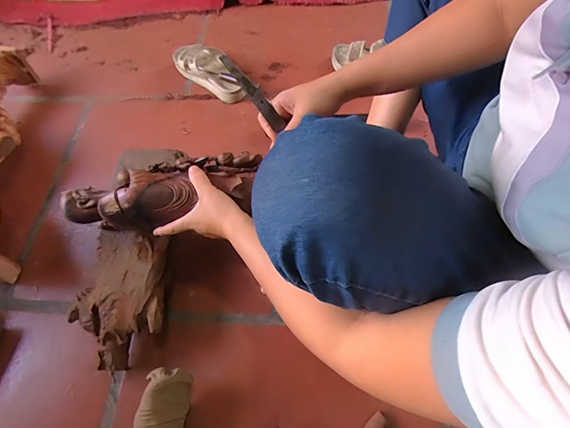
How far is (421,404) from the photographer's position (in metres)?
0.214

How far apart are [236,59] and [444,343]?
833 mm

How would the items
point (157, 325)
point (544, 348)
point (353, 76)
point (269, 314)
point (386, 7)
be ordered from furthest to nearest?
point (386, 7) → point (269, 314) → point (157, 325) → point (353, 76) → point (544, 348)

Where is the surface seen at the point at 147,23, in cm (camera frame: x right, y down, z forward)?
(-39.3, -54.4, 93.6)

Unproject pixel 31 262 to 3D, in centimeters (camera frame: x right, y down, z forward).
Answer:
(-49.2, 9.4, 63.7)

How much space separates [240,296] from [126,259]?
0.659ft

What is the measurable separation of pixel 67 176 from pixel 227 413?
602 millimetres

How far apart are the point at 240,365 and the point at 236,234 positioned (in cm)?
26.1

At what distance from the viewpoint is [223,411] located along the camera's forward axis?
0.509m

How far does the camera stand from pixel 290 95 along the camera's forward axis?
439 mm

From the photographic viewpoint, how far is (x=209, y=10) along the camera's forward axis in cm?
94.5

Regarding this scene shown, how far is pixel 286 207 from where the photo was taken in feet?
0.572

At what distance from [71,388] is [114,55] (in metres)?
0.783

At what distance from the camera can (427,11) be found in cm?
47.9

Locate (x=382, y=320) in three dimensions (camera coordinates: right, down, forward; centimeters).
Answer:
(7.1, 7.8, 24.0)

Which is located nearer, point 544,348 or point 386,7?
point 544,348

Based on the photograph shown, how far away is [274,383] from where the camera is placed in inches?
20.59

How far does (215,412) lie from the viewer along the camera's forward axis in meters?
0.508

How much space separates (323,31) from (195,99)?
15.25 inches

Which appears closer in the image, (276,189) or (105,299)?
(276,189)

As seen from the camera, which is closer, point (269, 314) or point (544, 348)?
point (544, 348)

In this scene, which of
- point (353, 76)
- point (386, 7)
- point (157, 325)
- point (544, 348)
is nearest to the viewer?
point (544, 348)

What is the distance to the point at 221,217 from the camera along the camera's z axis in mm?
419
